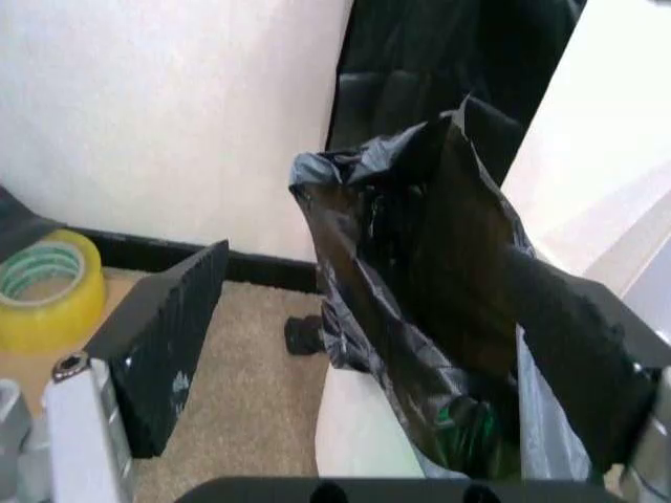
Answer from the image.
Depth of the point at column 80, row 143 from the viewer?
Approximately 46.4 centimetres.

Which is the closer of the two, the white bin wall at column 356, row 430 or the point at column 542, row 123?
Should be the white bin wall at column 356, row 430.

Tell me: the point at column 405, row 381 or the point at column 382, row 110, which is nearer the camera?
That's the point at column 405, row 381.

